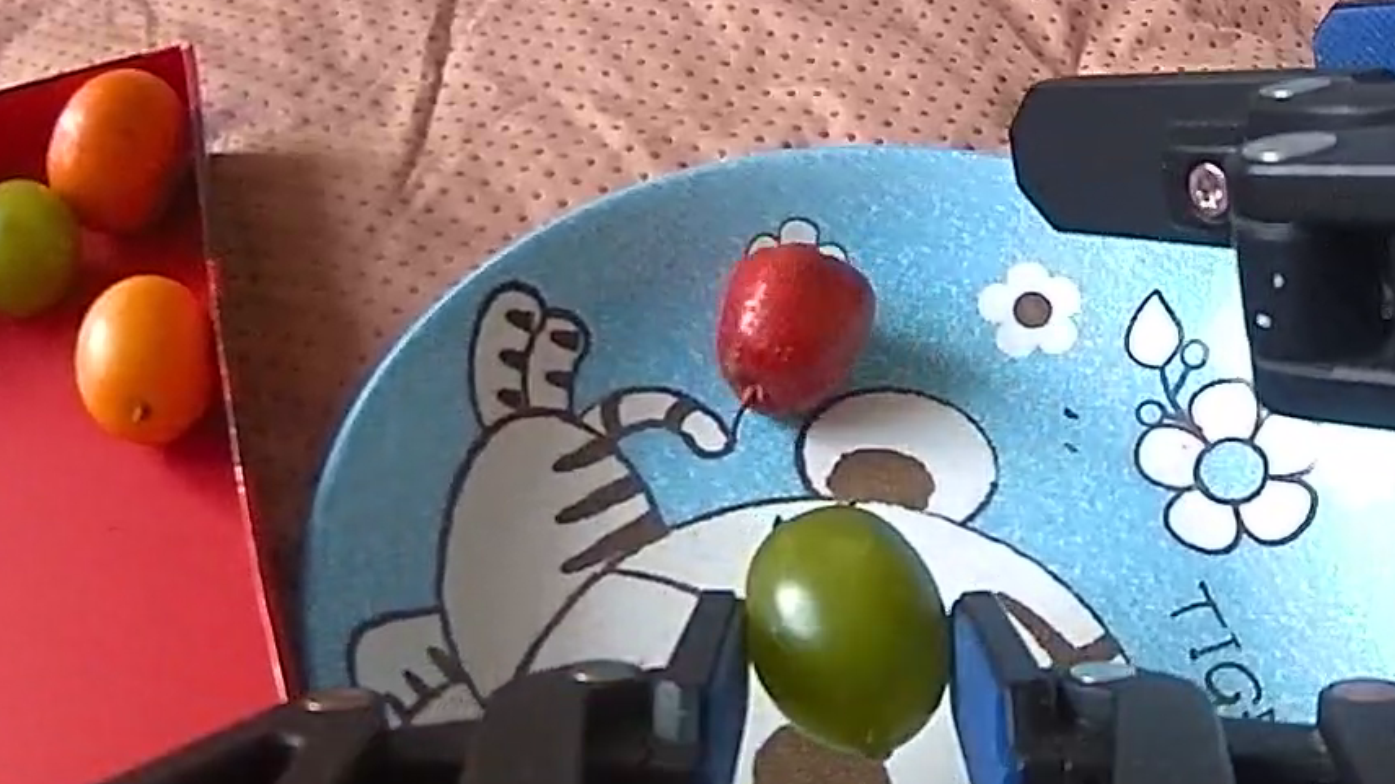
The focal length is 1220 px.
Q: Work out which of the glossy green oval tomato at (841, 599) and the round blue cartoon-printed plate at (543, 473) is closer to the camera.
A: The glossy green oval tomato.
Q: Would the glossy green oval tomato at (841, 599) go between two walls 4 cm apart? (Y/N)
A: Y.
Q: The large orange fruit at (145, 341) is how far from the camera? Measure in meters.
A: 0.20 m.
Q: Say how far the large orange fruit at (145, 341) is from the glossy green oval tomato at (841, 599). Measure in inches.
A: 6 in.
